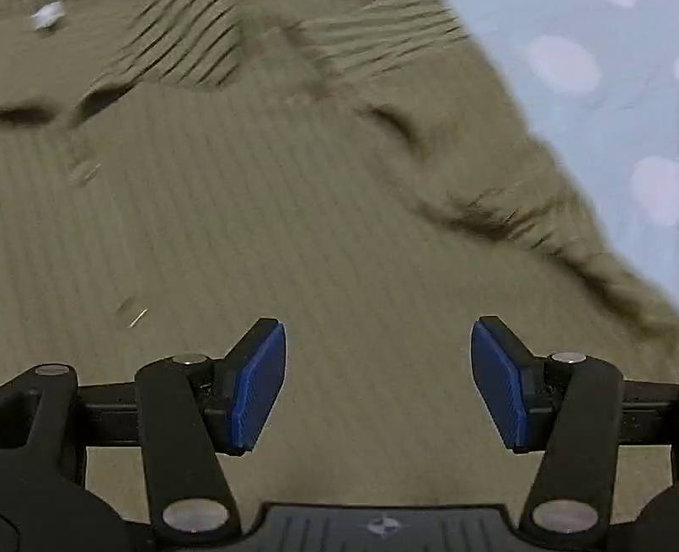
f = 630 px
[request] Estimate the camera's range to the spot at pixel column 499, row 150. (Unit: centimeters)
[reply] approximately 40.2 centimeters
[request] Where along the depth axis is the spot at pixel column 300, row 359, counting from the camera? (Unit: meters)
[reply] approximately 0.319 meters
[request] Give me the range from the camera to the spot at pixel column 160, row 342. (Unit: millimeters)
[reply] approximately 307 millimeters
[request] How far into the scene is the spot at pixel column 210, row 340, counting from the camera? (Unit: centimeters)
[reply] approximately 31.4 centimeters
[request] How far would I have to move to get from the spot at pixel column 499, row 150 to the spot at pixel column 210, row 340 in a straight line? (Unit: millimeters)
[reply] approximately 226 millimeters
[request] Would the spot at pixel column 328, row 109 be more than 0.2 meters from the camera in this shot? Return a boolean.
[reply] true
